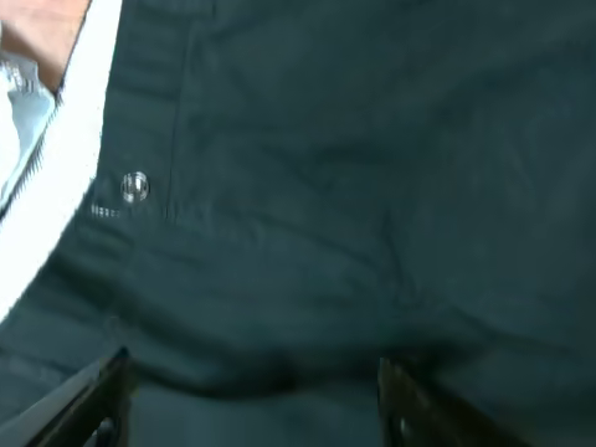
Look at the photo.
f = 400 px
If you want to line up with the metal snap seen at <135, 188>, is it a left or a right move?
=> Left
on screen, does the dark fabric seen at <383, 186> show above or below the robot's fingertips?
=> Above
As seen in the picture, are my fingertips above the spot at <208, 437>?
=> Yes
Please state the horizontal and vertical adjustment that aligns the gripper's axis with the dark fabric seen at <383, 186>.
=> Right by 3.2 in; down by 0.8 in
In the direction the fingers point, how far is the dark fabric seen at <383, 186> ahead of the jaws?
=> 6.9 in
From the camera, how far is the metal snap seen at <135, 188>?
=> 9.0 in
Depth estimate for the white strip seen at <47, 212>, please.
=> 8.6 in
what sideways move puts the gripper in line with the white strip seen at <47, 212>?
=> Left by 4.5 in
